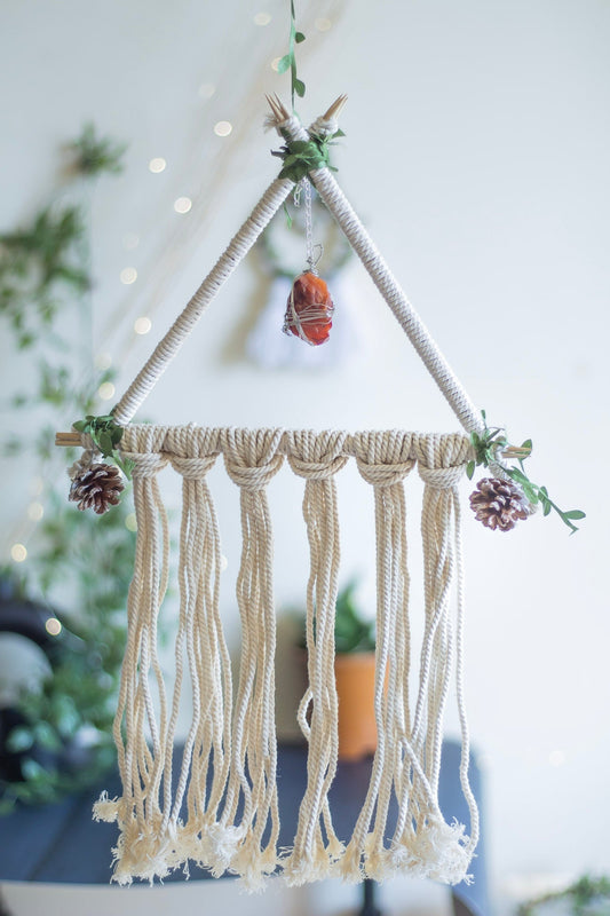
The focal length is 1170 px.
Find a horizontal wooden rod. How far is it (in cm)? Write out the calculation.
Pixel: (76, 440)
Endpoints: (55, 440), (529, 453)
Span in the image = sqrt((529 - 55)^2 + (453 - 440)^2) = 474 px
Physical span ≈ 31.1 cm
Depth = focal length * physical span / span in the image = 1170 * 31.1 / 474 = 76.8 cm
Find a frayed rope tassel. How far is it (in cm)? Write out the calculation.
Pixel: (254, 670)
Endpoints: (251, 890), (254, 433)
Span in the image = sqrt((254 - 251)^2 + (890 - 433)^2) = 457 px
Physical span ≈ 30.2 cm
Depth = focal length * physical span / span in the image = 1170 * 30.2 / 457 = 77.3 cm
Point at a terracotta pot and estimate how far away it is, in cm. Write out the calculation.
Pixel: (356, 704)
Endpoints: (355, 653), (356, 759)
Span in the image = sqrt((356 - 355)^2 + (759 - 653)^2) = 106 px
Physical span ≈ 9.8 cm
Depth = focal length * physical span / span in the image = 1170 * 9.8 / 106 = 108.2 cm
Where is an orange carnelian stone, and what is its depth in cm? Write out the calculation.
Pixel: (310, 309)
Endpoints: (307, 270), (314, 345)
Span in the image = sqrt((314 - 307)^2 + (345 - 270)^2) = 75 px
Physical span ≈ 5.0 cm
Depth = focal length * physical span / span in the image = 1170 * 5.0 / 75 = 78.0 cm
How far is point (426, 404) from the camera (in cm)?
116.0
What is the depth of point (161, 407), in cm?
116.4
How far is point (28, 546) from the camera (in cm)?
116.9
